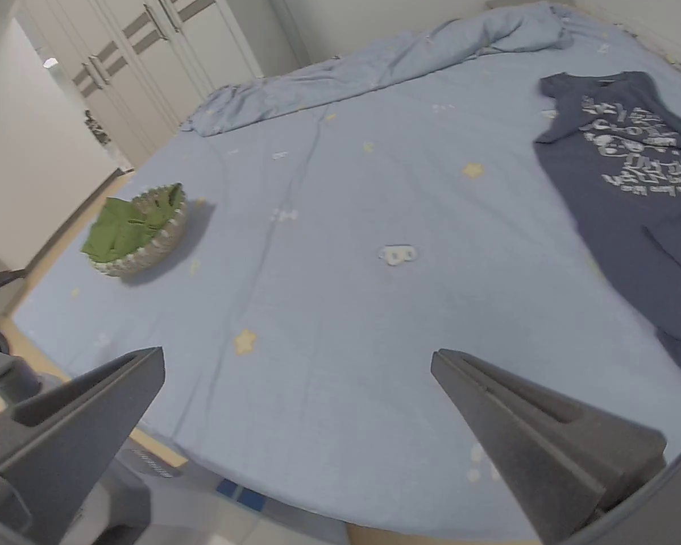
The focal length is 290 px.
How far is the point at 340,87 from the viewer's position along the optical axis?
80.2 cm

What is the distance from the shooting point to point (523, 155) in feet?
1.369

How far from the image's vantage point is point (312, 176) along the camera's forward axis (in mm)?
566

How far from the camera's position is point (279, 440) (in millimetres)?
282

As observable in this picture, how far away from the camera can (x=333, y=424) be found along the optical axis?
0.280 meters

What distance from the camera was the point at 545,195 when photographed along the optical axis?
359 mm

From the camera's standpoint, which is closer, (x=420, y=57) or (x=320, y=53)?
(x=420, y=57)

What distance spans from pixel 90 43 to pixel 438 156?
224.4cm

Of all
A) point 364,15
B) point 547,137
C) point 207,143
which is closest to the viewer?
point 547,137

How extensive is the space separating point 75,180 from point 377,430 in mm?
3943

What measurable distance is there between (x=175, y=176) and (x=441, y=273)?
2.872ft

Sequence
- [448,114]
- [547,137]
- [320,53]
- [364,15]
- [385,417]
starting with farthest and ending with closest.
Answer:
[320,53]
[364,15]
[448,114]
[547,137]
[385,417]

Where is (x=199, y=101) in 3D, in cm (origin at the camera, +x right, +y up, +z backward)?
(-83.4, 100.9, -144.0)

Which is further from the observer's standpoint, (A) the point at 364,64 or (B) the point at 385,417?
(A) the point at 364,64

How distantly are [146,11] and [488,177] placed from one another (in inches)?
72.10

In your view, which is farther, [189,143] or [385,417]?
[189,143]

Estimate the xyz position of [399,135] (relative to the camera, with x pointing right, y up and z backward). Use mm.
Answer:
(128, 271, -558)

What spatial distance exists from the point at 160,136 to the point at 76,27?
39.48 inches

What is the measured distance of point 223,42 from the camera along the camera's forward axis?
1.122m

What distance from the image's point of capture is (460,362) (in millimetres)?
93

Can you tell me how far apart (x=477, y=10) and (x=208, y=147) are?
161.8 centimetres

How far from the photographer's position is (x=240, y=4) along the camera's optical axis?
1.031m

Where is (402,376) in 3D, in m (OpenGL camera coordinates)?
(0.061, -0.102, -0.292)
